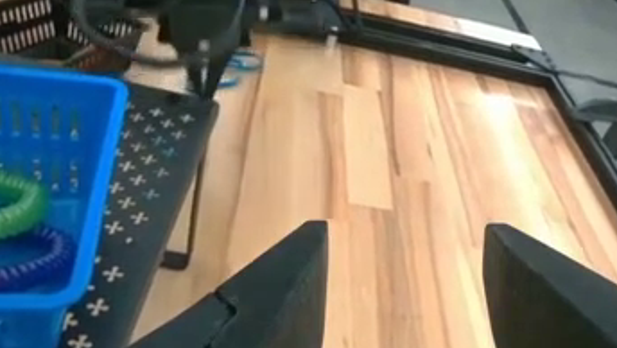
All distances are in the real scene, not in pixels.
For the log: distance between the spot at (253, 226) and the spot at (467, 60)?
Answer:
around 17.5 inches
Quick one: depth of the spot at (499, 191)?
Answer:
around 22.6 inches
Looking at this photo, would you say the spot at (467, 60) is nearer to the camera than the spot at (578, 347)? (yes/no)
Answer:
no
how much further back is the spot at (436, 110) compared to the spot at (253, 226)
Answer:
around 8.1 inches
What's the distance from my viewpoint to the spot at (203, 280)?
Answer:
around 16.4 inches
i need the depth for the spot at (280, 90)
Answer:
around 24.9 inches
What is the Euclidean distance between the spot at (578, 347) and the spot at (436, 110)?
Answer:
around 24.6 inches
